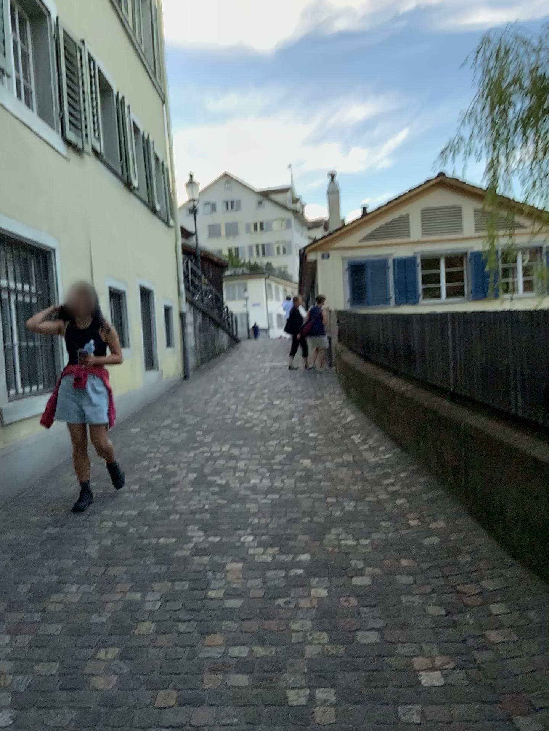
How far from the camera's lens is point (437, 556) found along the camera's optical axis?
347 centimetres

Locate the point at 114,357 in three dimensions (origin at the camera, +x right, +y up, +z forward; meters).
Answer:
(-1.19, 0.00, 4.62)

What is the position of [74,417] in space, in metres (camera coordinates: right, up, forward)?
(-1.43, -0.43, 4.41)

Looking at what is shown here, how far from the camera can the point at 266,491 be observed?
191 inches

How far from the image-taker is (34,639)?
272cm

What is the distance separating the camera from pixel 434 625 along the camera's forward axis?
2.77m

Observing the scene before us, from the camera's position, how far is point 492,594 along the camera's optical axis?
9.86ft

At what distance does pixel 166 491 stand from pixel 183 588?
5.75 feet

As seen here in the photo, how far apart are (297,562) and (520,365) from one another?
5.40ft

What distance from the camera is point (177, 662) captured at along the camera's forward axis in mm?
2521

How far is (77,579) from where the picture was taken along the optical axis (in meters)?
3.31

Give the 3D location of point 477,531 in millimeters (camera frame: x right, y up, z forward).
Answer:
(1248, -1062, 3752)

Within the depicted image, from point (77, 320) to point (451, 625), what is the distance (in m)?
3.24

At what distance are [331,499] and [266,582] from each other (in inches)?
56.0

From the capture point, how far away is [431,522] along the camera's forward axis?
13.0 ft

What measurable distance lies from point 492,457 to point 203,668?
6.37 ft

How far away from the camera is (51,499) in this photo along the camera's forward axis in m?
4.63
